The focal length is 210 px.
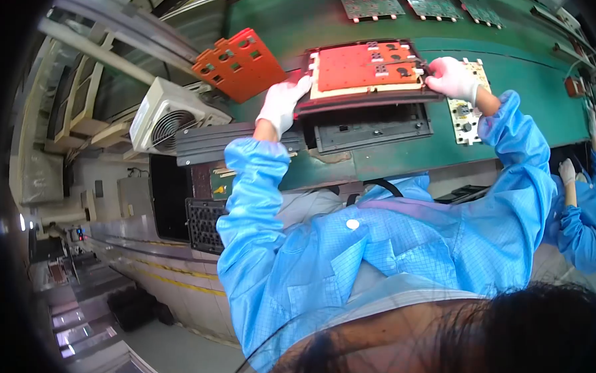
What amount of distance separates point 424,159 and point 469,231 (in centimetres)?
24.9

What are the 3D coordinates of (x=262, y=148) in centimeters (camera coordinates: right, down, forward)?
(-5.9, -6.1, 32.9)

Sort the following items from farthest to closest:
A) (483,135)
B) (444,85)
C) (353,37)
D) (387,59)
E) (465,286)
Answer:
(353,37) > (387,59) > (444,85) > (483,135) > (465,286)

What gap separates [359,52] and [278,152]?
0.283m

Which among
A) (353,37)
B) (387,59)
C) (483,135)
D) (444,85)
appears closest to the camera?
(483,135)

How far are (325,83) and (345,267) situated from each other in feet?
1.022

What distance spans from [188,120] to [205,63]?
13.4 cm

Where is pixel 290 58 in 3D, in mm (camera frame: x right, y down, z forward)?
(-26, -341, 472)

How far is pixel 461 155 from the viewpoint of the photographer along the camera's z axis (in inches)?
14.13

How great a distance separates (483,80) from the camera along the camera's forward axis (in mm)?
310

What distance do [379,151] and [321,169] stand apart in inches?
5.47

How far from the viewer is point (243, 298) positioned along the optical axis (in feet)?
0.756

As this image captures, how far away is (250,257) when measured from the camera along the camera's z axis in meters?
0.290

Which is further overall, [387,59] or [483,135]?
[387,59]

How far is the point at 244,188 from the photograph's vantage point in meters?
0.329

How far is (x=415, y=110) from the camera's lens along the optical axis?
38.7cm

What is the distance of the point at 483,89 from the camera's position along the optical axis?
7.47 inches

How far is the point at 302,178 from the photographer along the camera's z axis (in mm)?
489

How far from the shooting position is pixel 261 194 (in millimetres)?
339

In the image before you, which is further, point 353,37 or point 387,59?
point 353,37

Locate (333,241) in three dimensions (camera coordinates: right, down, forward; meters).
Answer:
(0.049, 0.079, 0.281)

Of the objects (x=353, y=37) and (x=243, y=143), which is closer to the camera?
(x=243, y=143)

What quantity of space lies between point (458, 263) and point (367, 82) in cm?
31.7
